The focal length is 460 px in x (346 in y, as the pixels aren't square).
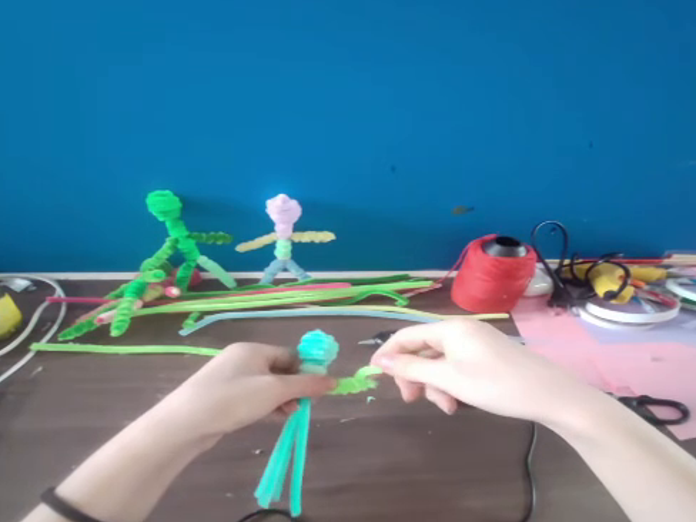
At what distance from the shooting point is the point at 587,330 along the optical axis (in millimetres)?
439

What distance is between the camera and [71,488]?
0.614 feet

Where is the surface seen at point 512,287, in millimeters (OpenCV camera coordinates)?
(156, 34, 429)

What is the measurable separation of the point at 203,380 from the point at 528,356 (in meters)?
0.171

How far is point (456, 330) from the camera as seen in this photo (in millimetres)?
242

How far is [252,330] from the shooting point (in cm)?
42.2

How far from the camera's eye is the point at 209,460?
0.299 meters

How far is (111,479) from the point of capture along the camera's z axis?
19.2cm

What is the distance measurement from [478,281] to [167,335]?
0.978 ft

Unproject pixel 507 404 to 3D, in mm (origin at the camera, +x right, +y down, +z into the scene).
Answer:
(78, 93, 211)

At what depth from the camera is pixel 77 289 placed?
46.8 centimetres

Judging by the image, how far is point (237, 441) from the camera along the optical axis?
31.5 centimetres

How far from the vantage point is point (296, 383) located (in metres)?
0.253

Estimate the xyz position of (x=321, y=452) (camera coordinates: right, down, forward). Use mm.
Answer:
(-19, 182, 304)
